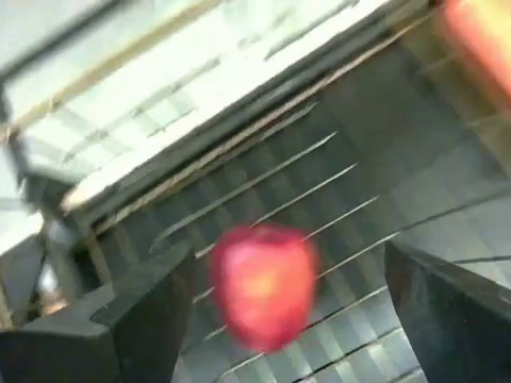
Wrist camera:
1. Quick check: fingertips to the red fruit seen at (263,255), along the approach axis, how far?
7.5 centimeters
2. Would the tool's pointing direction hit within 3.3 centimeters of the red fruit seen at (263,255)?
No
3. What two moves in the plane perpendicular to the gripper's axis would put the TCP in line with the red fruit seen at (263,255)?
0.9 centimeters to the left, 4.3 centimeters down
